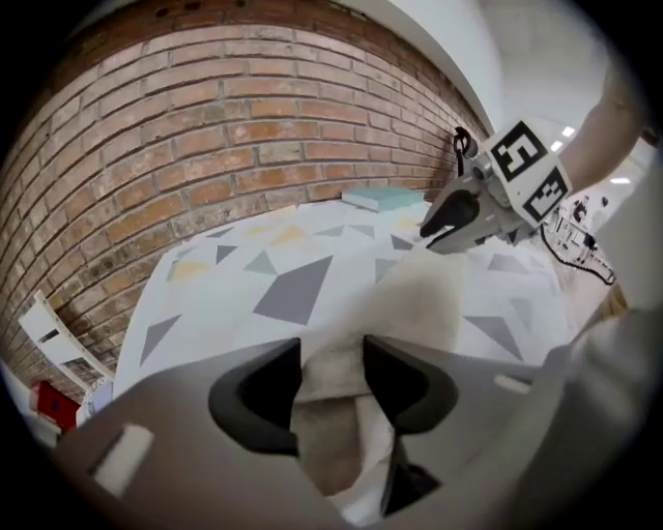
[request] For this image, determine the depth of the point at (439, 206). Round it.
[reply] It's 19 centimetres away.
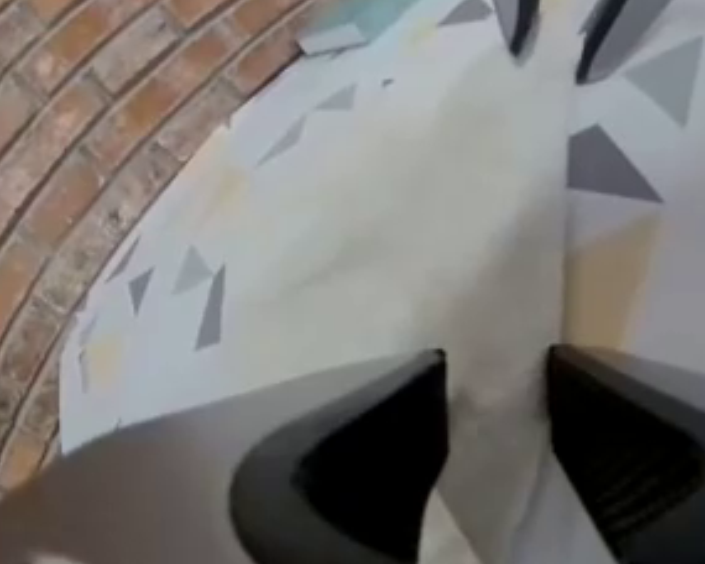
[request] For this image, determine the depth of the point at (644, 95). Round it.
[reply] It's 12 centimetres away.
